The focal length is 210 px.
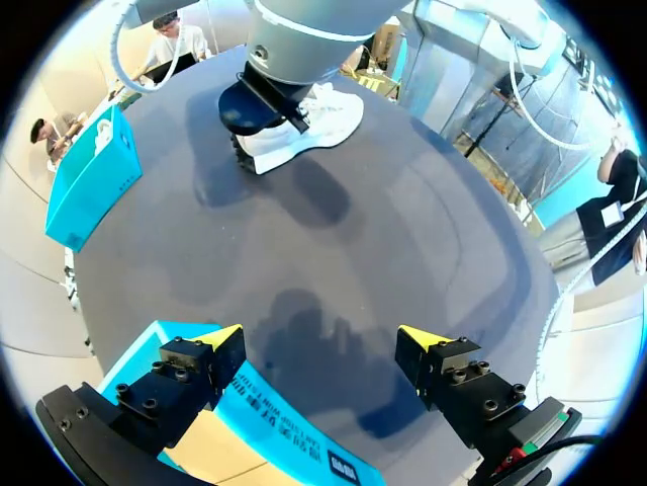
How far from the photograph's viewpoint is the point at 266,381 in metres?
0.250

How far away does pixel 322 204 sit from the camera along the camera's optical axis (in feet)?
1.139

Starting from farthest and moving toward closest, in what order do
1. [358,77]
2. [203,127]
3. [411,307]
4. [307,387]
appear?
[358,77] > [203,127] > [411,307] > [307,387]

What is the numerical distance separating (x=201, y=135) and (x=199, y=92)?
11.05 inches

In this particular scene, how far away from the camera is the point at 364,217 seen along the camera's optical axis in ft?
1.127

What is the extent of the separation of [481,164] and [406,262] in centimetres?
197.9

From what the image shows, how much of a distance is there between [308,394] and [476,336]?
30.0 cm

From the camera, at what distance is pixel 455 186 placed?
0.386 metres

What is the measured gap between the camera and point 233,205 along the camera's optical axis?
0.338 meters

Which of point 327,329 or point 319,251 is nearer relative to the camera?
point 327,329

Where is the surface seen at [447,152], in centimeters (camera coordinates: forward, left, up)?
(42.3, -31.0, 23.5)

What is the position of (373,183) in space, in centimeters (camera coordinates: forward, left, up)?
(36.9, -9.4, 11.6)

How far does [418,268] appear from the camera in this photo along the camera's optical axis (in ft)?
1.048

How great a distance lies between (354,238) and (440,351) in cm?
26.8

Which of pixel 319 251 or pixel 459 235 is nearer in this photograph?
pixel 319 251

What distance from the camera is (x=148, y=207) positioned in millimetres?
329

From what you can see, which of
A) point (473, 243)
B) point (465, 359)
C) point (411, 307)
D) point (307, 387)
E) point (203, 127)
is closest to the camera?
point (465, 359)

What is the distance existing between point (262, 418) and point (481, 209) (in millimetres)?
536

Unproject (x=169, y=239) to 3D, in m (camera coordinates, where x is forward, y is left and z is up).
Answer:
(0.310, 0.270, 0.015)

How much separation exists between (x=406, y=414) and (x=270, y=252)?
1.103 feet

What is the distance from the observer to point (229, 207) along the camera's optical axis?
1.104ft

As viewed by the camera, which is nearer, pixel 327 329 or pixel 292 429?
pixel 292 429

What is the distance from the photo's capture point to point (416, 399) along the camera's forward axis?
247mm
